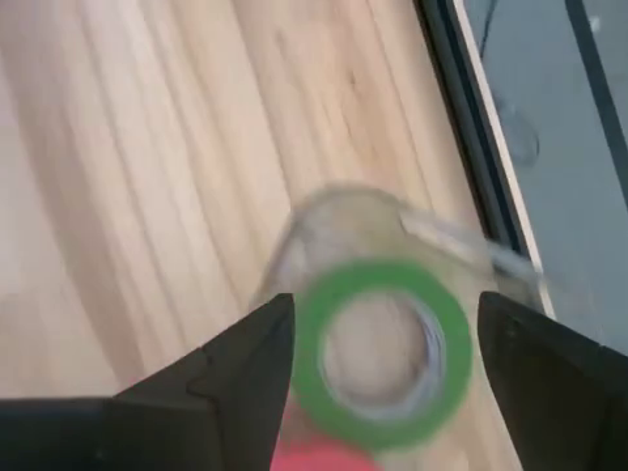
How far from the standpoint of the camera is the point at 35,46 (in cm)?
27.4

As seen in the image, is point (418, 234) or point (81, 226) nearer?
point (81, 226)

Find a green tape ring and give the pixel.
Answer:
(383, 349)

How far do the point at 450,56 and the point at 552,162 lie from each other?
46.67 inches

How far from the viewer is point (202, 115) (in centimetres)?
28.5

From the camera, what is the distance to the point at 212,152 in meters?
0.284

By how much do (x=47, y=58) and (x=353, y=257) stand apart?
0.749 ft

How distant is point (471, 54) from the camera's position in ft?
0.987

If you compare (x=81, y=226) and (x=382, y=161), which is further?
(x=382, y=161)

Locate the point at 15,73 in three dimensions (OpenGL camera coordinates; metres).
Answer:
(-0.180, 0.098, -0.271)

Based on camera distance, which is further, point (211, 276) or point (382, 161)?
point (382, 161)

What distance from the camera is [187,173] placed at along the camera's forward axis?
28.1 centimetres

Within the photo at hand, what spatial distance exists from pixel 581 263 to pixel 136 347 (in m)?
1.380

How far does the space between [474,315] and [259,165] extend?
0.609 ft

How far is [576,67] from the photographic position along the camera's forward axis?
4.354 feet

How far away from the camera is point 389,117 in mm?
304

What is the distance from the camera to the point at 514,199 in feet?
0.986

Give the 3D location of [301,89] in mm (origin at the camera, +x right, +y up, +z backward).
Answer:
(-8, 101, -296)
